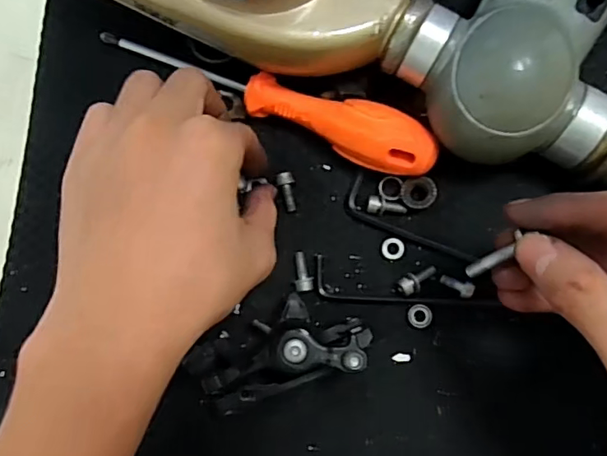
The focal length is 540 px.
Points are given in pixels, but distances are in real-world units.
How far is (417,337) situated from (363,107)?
0.123 m

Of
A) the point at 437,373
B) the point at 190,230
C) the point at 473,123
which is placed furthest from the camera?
the point at 437,373

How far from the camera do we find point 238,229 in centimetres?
22.9

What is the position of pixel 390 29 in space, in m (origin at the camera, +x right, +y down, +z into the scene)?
(0.041, -0.094, 0.258)

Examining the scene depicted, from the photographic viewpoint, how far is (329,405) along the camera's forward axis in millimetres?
280

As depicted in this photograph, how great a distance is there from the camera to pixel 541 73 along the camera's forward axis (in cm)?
24.9

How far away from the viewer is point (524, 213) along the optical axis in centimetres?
20.4

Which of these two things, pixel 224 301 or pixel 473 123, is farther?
pixel 473 123

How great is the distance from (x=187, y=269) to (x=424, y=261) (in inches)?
5.40

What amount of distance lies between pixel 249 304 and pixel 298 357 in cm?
5.7

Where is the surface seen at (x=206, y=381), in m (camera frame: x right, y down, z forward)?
(-0.047, 0.075, 0.264)

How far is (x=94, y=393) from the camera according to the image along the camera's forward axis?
0.185m

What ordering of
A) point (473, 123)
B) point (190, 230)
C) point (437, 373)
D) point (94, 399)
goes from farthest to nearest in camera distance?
point (437, 373) → point (473, 123) → point (190, 230) → point (94, 399)

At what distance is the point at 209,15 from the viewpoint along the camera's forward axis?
0.859ft

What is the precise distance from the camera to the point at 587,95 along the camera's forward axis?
0.833 feet

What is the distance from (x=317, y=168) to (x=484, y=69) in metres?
0.101

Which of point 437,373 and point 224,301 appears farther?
point 437,373

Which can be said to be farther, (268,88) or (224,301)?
(268,88)

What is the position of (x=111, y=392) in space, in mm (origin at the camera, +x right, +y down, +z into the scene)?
(-66, 56, 186)

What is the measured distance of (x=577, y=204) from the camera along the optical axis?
196mm

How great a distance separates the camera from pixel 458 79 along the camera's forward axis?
0.821 ft

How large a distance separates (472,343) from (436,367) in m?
0.022

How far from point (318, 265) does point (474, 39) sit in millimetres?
136
